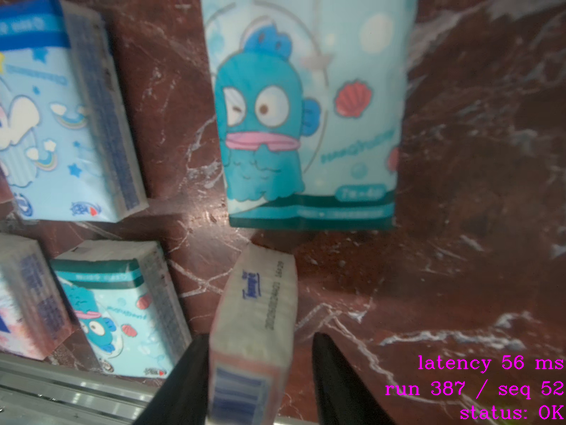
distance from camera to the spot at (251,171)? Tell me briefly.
The spot at (251,171) sits about 7.3 cm away.
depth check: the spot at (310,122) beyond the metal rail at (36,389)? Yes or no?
no
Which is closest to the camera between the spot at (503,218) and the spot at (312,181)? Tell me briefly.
Closer: the spot at (312,181)
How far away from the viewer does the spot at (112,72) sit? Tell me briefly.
The spot at (112,72) sits about 8.9 cm away.
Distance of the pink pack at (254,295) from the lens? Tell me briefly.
Somewhere near 8.7 cm.
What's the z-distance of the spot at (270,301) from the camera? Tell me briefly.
Roughly 8.6 cm.
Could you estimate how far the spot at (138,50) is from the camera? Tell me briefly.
The camera is 9.1 cm from the spot at (138,50).
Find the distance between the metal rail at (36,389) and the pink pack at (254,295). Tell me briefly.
Roughly 31.4 cm.
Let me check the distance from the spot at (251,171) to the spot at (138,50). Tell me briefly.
They're about 7.2 cm apart.
